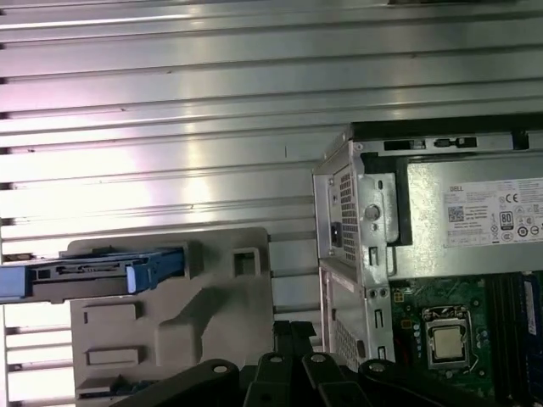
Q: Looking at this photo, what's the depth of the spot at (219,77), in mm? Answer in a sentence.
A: The distance from the camera to the spot at (219,77) is 380 mm.
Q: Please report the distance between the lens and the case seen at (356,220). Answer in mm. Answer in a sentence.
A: The case seen at (356,220) sits 210 mm from the camera.
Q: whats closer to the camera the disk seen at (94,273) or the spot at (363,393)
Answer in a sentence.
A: Of the disk seen at (94,273) and the spot at (363,393), the lower depth value goes to the spot at (363,393).
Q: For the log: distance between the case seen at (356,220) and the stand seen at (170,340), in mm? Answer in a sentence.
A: The case seen at (356,220) and the stand seen at (170,340) sit about 146 mm from each other.
